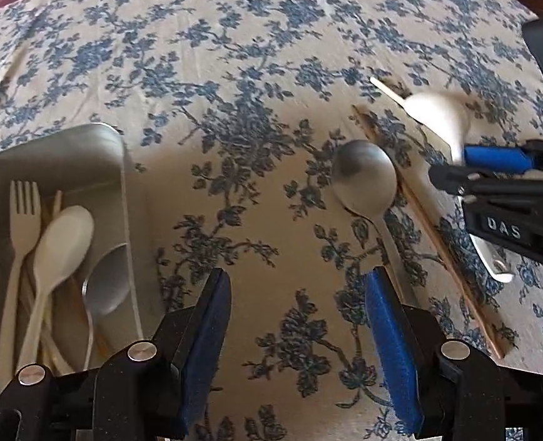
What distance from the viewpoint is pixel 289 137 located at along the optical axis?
0.269 m

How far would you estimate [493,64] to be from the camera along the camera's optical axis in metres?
0.322

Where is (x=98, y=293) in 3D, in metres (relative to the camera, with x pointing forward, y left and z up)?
(0.189, 0.093, -0.041)

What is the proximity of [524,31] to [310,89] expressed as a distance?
202 millimetres

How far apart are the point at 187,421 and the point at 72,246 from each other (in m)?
0.167

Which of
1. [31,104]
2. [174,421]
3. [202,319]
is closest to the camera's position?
[174,421]

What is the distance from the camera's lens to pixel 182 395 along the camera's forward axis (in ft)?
0.245

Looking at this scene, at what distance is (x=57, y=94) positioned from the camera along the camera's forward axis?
1.016 feet

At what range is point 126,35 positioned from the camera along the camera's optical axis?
1.174 ft

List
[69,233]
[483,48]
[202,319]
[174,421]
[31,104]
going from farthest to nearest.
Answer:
1. [483,48]
2. [31,104]
3. [69,233]
4. [202,319]
5. [174,421]

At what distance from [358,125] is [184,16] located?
244mm

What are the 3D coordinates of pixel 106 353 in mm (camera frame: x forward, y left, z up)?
(188, 90, -74)

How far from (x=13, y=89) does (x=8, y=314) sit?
0.843ft

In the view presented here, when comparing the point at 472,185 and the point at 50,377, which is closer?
the point at 50,377

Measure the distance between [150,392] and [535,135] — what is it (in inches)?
13.17

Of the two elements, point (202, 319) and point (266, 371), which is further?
point (266, 371)

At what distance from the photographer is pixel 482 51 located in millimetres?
335

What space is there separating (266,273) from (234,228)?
36mm

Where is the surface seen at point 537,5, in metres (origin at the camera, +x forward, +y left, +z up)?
(0.778, -0.758, 0.602)

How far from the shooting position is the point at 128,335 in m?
0.195

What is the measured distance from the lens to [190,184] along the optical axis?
0.819ft

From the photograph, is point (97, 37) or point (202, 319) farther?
point (97, 37)

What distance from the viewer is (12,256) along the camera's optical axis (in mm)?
221
